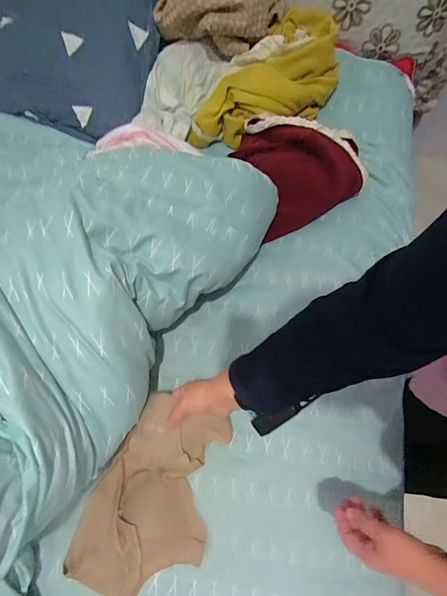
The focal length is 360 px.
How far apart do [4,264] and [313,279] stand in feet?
1.84

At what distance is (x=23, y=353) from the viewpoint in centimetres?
48.4

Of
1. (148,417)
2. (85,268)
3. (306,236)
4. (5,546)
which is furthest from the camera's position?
(306,236)

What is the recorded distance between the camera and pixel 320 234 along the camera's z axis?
83.3 cm

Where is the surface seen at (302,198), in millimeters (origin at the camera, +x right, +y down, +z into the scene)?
(175, -209, 827)

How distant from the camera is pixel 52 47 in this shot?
36.74 inches

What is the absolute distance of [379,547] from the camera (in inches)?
15.42

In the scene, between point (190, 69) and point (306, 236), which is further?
point (190, 69)

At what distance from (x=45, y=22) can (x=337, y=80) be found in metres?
0.70

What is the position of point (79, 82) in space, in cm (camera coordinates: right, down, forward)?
(-33.1, -48.6, 92.5)

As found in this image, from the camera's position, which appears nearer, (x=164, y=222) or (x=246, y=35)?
(x=164, y=222)

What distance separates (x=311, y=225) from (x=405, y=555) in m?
0.65

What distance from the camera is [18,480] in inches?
16.35

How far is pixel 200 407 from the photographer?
53.6cm

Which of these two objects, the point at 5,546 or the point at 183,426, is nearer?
the point at 5,546

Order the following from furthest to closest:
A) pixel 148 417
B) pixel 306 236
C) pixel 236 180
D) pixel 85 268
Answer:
pixel 306 236, pixel 236 180, pixel 148 417, pixel 85 268

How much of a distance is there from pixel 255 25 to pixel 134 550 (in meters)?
1.08

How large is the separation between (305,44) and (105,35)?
460 mm

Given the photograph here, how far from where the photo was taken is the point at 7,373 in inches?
17.22

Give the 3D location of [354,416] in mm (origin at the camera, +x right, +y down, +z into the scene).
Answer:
(257, 234, 673)

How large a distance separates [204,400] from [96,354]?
0.17 m

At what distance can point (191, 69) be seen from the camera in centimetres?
96.0

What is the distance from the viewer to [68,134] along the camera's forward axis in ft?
3.07
